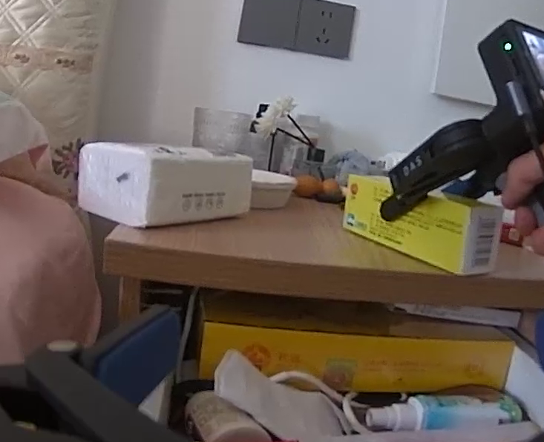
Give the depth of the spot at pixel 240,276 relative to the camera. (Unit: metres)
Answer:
0.386 metres
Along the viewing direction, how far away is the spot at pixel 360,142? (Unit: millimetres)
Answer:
850 millimetres
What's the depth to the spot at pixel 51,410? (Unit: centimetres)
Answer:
8.5 centimetres
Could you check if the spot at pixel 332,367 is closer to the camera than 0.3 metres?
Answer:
no
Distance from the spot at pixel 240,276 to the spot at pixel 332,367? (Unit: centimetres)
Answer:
10.9 centimetres
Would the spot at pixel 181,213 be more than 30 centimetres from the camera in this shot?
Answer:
yes
